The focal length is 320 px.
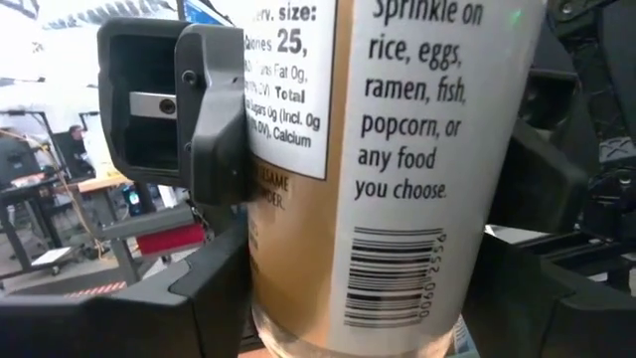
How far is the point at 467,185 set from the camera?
61mm

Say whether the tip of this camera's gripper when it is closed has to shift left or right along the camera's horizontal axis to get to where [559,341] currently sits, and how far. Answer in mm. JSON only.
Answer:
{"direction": "right", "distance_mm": 35}

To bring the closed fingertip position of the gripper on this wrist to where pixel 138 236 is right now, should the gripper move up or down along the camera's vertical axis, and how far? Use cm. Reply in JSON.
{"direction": "down", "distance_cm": 33.8}

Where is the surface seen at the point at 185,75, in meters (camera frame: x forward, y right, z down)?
(0.108, -0.046, -0.036)

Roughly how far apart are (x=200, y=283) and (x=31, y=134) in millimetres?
4920

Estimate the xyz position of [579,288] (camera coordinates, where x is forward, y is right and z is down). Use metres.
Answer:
(0.061, 0.050, 0.020)

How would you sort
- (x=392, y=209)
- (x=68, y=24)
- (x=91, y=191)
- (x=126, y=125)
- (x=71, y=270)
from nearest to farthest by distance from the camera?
(x=392, y=209)
(x=126, y=125)
(x=91, y=191)
(x=71, y=270)
(x=68, y=24)

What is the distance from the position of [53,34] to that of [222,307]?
5.09 meters

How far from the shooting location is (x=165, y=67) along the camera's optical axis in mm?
124

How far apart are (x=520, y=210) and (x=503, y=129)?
17 millimetres

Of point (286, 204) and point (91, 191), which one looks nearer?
point (286, 204)

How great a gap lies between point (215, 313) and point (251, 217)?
0.92 inches

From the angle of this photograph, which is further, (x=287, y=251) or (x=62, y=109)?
(x=62, y=109)

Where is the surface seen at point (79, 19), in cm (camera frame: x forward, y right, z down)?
(371.5, -280.7, -189.8)

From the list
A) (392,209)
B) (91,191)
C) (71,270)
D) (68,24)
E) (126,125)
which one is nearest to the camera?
(392,209)

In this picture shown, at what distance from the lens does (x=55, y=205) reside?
11.870 feet

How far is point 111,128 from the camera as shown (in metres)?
0.12

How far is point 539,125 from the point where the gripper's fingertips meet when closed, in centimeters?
9.8

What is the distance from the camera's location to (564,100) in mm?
131

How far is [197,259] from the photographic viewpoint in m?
0.07

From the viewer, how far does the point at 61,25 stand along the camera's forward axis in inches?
145.61

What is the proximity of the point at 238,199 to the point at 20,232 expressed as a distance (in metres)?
4.67

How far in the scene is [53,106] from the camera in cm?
385.4

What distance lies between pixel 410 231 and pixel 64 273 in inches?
162.84

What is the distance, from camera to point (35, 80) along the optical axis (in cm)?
379.5

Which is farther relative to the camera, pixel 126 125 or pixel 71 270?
pixel 71 270

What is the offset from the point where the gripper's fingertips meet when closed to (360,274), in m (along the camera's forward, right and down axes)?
(-0.044, -0.002, 0.000)
